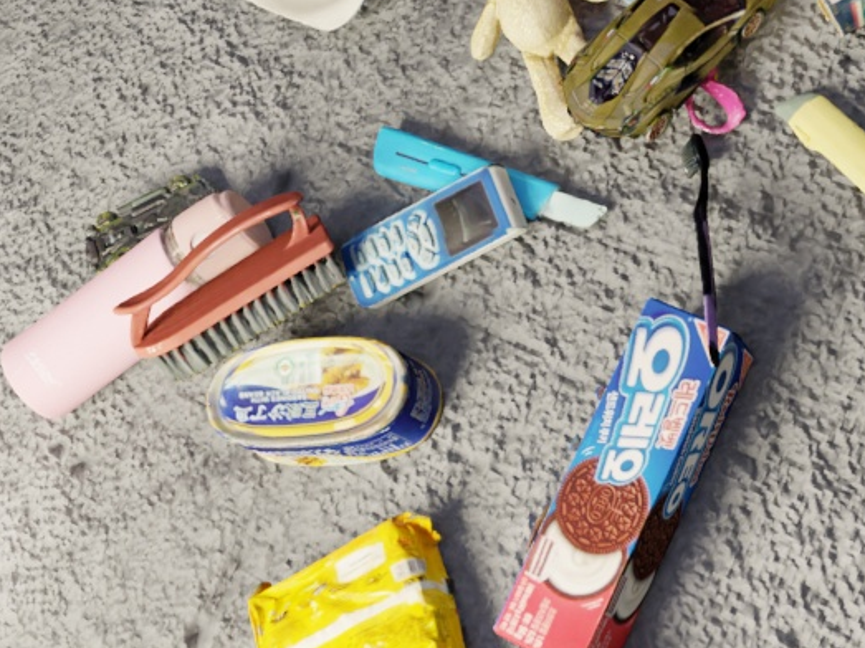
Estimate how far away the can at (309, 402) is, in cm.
96.1
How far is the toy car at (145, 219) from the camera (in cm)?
109.2
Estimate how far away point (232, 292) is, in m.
0.951
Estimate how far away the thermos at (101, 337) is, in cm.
104.9
